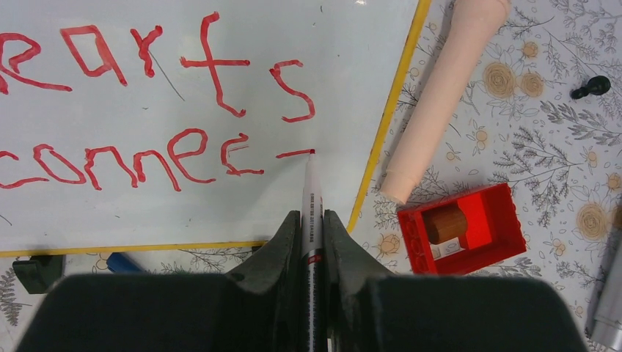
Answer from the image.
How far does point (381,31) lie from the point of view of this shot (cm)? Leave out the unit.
14.9
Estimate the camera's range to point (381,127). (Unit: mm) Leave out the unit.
185
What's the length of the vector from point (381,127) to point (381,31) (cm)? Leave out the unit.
5.4
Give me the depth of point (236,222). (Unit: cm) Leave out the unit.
22.4
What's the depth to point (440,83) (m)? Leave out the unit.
0.279
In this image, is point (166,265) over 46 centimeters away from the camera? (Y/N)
N
